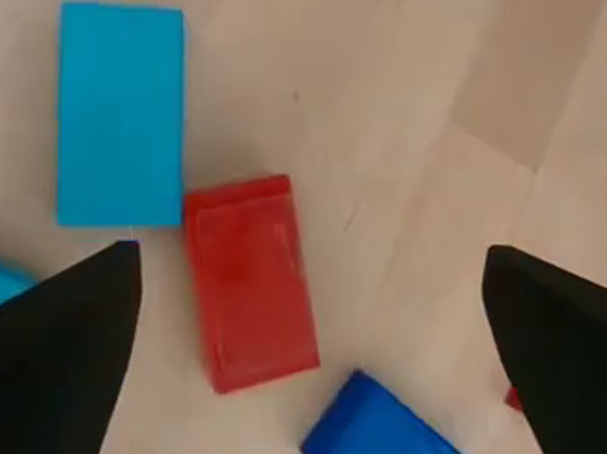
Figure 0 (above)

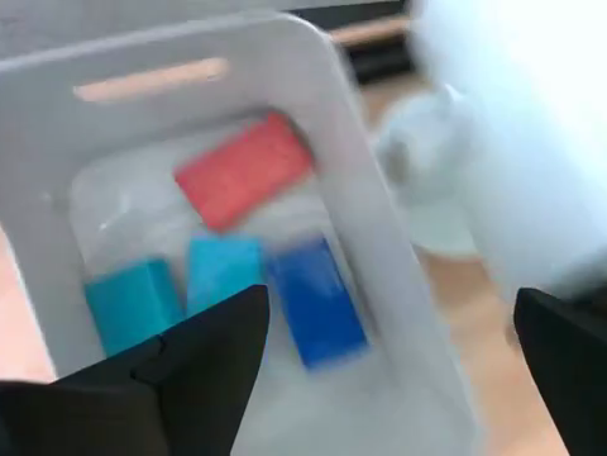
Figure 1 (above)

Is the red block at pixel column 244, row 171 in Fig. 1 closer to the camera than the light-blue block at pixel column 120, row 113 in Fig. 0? No
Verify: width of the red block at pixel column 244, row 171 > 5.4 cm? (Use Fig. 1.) No
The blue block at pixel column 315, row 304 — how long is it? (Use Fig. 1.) Approx. 6.1 cm
